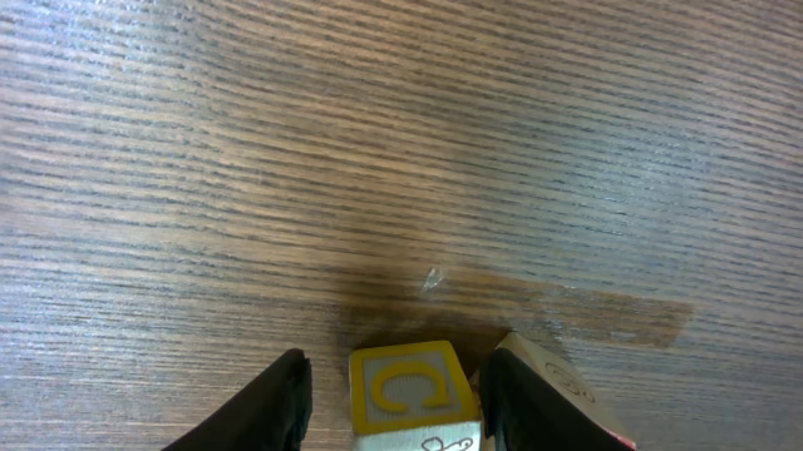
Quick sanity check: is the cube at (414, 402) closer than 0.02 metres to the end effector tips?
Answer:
Yes.
